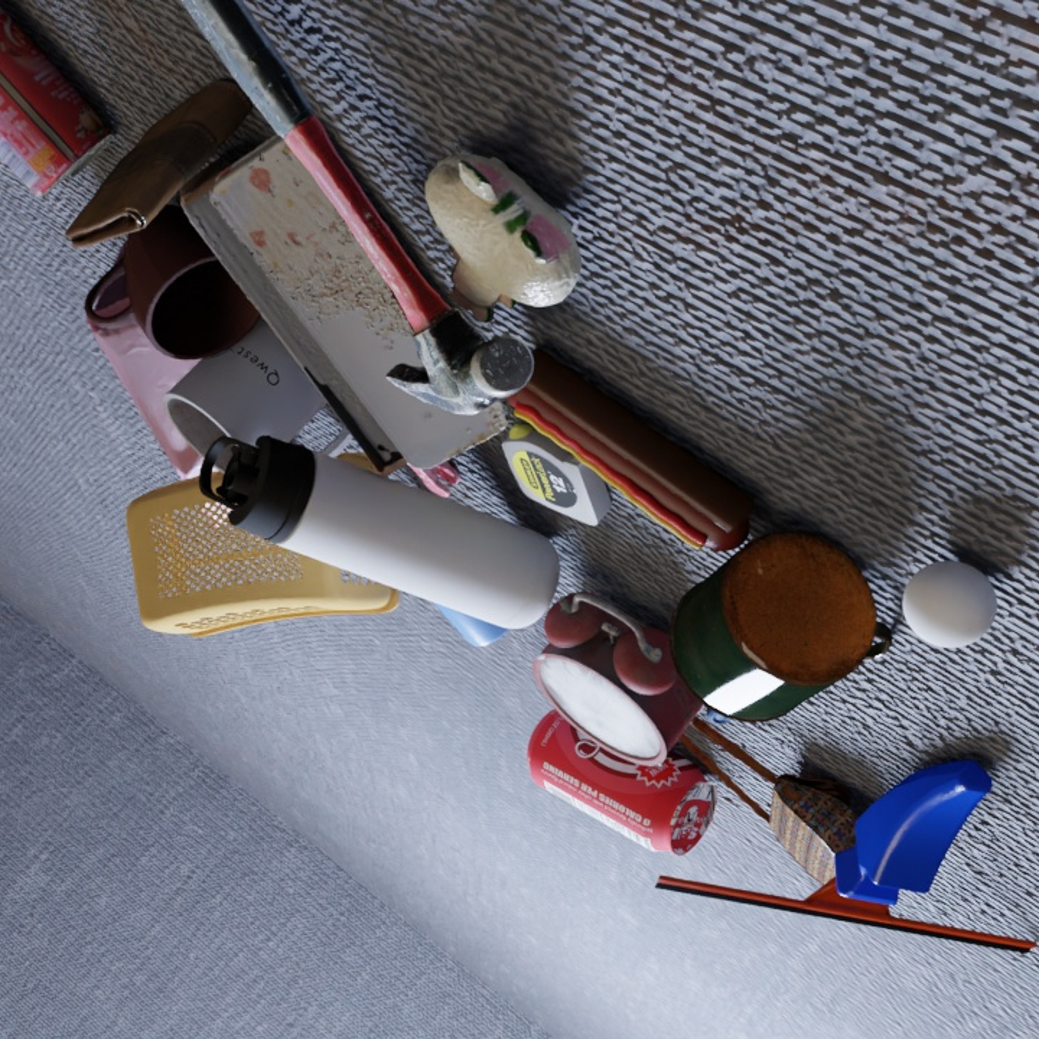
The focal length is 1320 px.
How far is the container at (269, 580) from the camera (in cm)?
101.6
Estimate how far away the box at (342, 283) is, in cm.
79.2
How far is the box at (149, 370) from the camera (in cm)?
104.8
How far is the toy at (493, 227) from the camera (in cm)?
62.6
